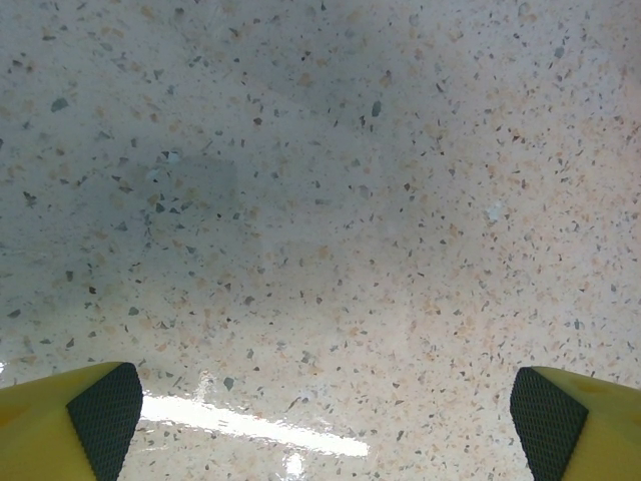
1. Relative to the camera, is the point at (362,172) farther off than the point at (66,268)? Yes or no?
yes
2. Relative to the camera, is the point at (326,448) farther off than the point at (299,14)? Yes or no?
yes
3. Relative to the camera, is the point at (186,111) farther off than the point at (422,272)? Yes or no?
no
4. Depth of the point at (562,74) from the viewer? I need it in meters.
0.157 meters
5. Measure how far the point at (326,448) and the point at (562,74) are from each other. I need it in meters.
0.174 meters
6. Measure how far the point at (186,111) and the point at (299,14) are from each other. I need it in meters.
0.047 meters
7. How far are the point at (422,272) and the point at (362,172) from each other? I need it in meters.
0.045 meters
